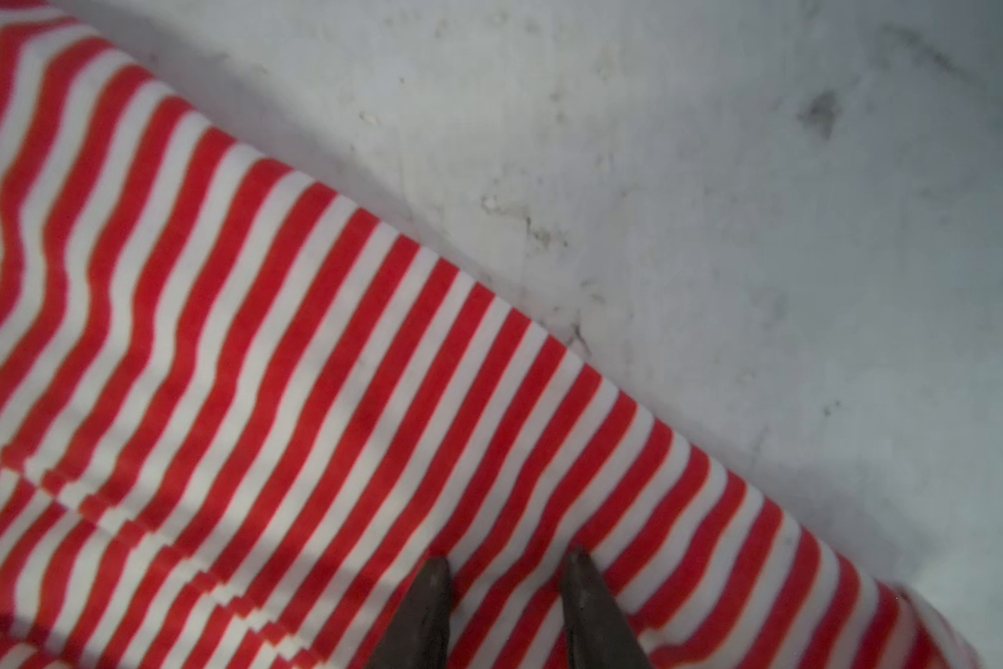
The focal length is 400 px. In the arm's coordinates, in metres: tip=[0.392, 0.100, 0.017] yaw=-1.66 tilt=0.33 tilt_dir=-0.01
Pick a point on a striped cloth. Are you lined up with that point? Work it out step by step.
Striped cloth: pixel (250, 409)
Going straight down, the gripper lands at: (506, 580)
Gap right in the picture ≈ -0.054 m
Gap up in the picture ≈ 0.040 m
Picture right, in the arm's axes = (cos(yaw), sin(yaw)) = (cos(-1.66), sin(-1.66)) = (-0.089, -0.996)
Picture up, in the arm's axes = (-sin(yaw), cos(yaw)) = (0.996, -0.089)
Move = gap right * picture right + gap up * picture up = -0.054 * (-0.089, -0.996) + 0.040 * (0.996, -0.089) = (0.045, 0.050) m
Goal = tip + move = (0.392, 0.100) + (0.045, 0.050) = (0.437, 0.150) m
Distance to move = sqrt(0.045^2 + 0.050^2) = 0.067 m
Lined up (within 0.02 m)? 0.067 >= 0.02, so no
